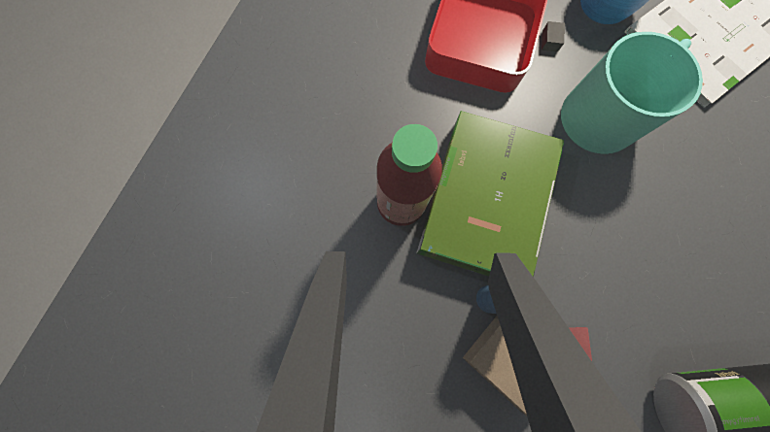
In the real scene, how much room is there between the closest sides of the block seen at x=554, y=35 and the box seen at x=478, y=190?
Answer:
5 inches
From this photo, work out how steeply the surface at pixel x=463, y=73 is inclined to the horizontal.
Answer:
90°
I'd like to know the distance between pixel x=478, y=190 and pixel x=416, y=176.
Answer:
5 inches
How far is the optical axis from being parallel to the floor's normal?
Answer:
12°
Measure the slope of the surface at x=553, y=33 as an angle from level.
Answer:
0°
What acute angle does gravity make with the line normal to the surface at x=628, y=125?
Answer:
90°
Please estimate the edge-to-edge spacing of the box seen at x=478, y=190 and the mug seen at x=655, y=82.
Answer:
1 inch
